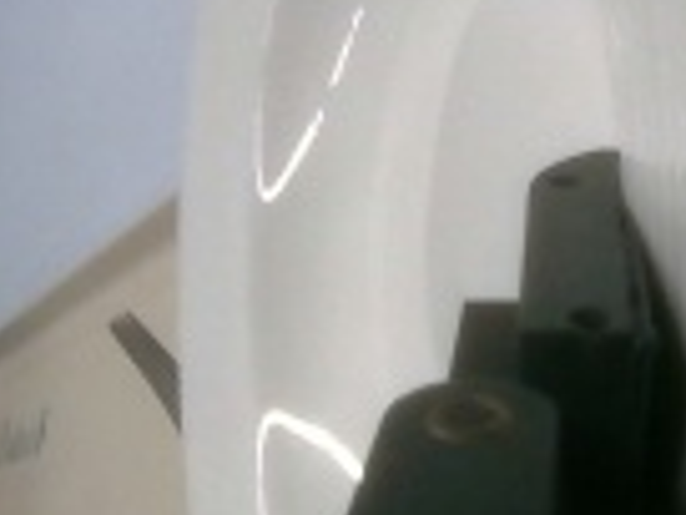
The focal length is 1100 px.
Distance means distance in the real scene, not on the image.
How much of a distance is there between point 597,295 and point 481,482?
0.79 inches

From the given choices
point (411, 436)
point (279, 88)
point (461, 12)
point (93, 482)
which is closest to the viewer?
point (411, 436)

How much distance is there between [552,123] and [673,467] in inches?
4.06

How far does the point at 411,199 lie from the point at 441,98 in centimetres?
2.1

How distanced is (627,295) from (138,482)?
13.37 inches

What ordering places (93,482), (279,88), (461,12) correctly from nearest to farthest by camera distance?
(461,12), (279,88), (93,482)

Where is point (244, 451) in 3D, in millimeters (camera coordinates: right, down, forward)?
(-19, 40, 243)

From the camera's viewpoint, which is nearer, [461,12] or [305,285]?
[461,12]

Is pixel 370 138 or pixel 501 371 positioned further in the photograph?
pixel 370 138

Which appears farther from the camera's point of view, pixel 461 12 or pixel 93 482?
pixel 93 482

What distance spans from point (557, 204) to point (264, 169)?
0.489 ft

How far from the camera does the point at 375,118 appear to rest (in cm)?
22.2

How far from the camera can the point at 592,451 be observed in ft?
0.251

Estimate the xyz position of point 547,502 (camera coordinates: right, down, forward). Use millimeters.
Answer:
(12, 14, 63)

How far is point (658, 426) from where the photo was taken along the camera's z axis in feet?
0.261

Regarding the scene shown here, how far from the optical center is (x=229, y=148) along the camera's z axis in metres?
0.245

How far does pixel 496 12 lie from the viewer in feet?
0.629

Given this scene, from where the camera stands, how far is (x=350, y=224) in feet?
0.754

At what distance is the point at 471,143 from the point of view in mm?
198

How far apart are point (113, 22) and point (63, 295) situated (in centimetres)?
12.1

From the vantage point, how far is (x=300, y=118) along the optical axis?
0.233 metres

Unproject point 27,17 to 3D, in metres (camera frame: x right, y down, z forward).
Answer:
(-0.179, -0.141, 0.680)

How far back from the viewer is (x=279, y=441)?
235mm
